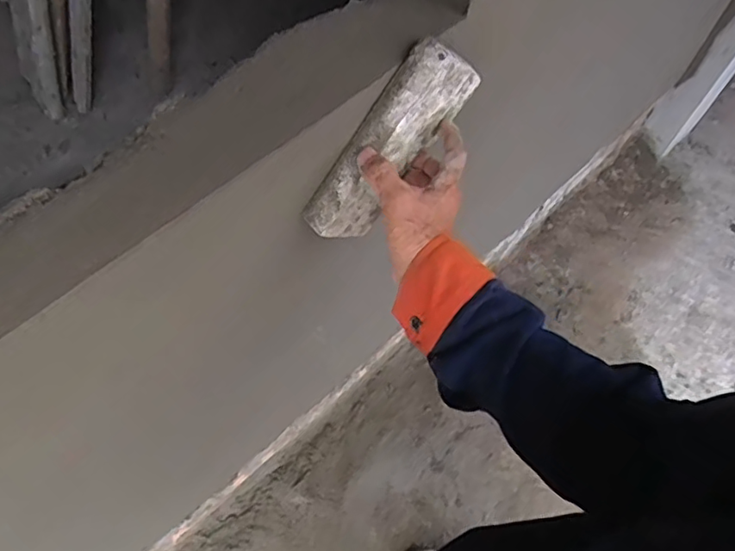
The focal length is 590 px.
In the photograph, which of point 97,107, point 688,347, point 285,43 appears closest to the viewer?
point 285,43

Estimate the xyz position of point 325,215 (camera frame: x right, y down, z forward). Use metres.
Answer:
(-0.039, -0.055, 0.541)

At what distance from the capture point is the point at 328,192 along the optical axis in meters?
0.538

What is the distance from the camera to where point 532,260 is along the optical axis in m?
1.556

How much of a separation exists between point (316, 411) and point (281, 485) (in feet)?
0.672

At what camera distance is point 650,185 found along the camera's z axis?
1.710m

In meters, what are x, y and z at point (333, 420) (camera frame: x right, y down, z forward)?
(-0.081, 0.341, 1.376)

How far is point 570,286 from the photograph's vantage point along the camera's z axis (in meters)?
1.535

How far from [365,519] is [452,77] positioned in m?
1.058

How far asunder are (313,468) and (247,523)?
17.9cm

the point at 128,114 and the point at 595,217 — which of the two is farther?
the point at 128,114

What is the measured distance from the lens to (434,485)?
51.58 inches

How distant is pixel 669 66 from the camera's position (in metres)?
1.417

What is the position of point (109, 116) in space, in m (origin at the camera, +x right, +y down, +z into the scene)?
(-0.799, -0.492, 1.812)

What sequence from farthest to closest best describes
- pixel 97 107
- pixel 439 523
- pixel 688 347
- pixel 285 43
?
pixel 97 107 > pixel 688 347 > pixel 439 523 > pixel 285 43

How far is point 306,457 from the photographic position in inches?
52.57

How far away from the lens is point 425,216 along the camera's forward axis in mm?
493

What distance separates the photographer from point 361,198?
54.8 centimetres

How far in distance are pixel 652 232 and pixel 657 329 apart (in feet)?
1.000

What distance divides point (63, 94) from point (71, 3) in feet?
0.945

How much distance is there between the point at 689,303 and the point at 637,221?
0.879 ft

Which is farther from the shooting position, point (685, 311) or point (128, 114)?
point (128, 114)
